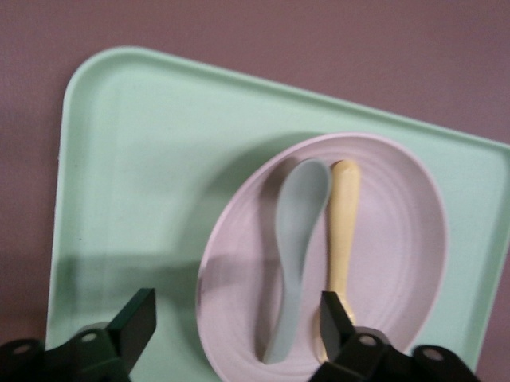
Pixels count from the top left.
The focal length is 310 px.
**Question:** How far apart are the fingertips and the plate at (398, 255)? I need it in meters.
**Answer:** 0.14 m, roughly.

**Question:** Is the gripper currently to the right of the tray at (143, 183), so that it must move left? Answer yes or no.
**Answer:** Yes.

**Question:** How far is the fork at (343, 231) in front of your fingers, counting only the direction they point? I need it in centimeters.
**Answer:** Around 4 cm to go.

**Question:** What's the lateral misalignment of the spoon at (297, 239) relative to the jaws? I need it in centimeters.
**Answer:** It comes to 4 cm right.

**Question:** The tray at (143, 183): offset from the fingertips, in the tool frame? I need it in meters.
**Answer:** Move 0.05 m left, 0.07 m up and 0.01 m forward.

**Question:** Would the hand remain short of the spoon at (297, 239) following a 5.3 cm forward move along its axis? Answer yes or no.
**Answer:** No.

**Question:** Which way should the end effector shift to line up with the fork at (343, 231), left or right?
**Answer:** From what I can see, right.

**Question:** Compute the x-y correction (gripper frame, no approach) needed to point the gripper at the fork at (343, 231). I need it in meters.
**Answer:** Move 0.07 m right and 0.03 m up.

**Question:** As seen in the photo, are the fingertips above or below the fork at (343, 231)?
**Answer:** In the photo, the fingertips are below the fork at (343, 231).

